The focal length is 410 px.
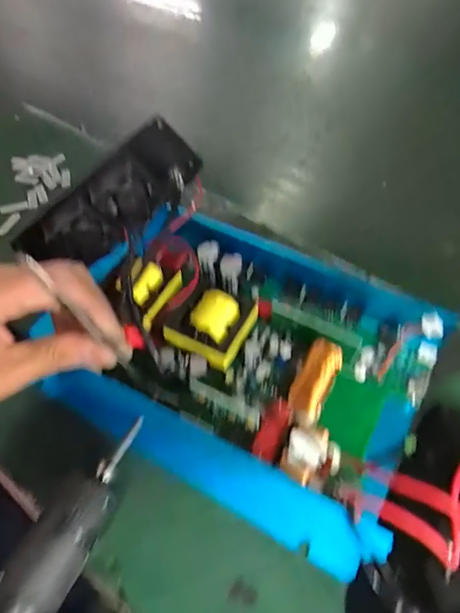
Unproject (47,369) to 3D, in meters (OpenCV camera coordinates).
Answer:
(-0.100, 0.035, 0.224)

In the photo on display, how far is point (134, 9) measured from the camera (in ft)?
3.797

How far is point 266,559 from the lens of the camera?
22.8 cm

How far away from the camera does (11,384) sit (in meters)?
0.217

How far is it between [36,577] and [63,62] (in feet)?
4.253

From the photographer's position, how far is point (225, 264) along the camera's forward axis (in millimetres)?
271

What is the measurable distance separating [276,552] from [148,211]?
0.234m

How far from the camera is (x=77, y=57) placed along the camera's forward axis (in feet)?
3.732

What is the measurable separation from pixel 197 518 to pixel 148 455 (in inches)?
1.88

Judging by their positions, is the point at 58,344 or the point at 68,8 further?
the point at 68,8

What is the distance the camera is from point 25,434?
28.1 centimetres

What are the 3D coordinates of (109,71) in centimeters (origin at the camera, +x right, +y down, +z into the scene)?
(-35.8, -70.2, 121.7)

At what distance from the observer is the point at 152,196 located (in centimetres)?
28.9

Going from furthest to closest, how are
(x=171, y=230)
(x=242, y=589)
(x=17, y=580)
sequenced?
(x=171, y=230) > (x=242, y=589) > (x=17, y=580)

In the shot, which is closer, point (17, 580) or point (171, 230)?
point (17, 580)

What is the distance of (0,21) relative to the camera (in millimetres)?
789

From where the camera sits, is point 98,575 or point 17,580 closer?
point 17,580

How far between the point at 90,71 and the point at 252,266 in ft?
3.871

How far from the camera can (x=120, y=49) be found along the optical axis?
1165 millimetres

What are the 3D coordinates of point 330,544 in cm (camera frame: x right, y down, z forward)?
(5.6, 13.3, 22.8)

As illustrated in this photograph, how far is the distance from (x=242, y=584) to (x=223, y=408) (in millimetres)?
95

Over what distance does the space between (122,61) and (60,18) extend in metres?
0.230

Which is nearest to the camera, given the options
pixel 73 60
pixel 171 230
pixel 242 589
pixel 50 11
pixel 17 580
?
pixel 17 580
